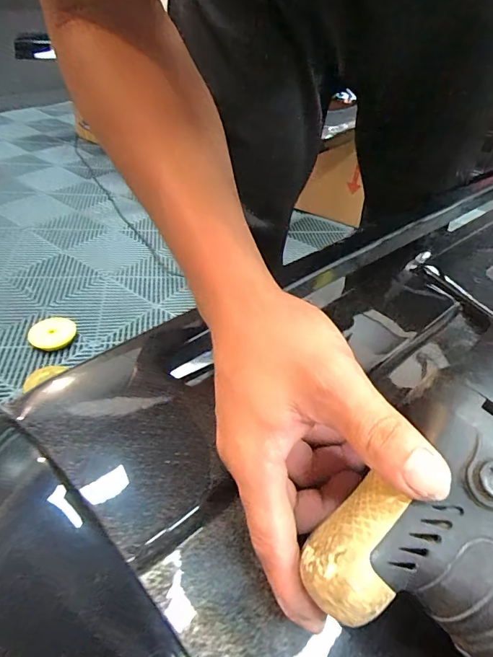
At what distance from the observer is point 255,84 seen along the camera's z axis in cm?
40.0

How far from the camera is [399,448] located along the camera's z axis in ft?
0.545

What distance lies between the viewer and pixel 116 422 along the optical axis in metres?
0.261

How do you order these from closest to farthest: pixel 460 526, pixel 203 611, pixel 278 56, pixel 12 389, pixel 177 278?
pixel 460 526
pixel 203 611
pixel 278 56
pixel 12 389
pixel 177 278

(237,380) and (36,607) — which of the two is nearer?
(237,380)

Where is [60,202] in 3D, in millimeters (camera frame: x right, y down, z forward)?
(-620, -422, 1399)

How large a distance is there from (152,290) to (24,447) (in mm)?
896

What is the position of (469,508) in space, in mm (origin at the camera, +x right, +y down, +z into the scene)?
(89, 72, 168)

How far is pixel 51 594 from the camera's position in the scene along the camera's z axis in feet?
0.763

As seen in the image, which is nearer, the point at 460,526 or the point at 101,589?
the point at 460,526

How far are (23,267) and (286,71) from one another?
97.7cm

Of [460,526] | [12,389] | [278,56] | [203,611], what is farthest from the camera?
[12,389]

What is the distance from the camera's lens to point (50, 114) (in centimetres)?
194.4

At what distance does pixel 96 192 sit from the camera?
1467mm

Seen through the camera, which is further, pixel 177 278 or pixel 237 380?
pixel 177 278

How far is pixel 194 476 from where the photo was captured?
241 mm

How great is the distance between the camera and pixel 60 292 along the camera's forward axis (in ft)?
3.509

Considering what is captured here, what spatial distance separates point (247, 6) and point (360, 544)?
16.84 inches

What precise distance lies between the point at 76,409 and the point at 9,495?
0.059 metres

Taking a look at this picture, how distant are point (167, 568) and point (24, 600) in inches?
3.18

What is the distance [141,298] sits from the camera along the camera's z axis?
3.589 feet

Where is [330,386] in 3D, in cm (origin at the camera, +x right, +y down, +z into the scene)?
(3.5, 2.4, 17.4)

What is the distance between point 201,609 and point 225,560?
2.5 cm
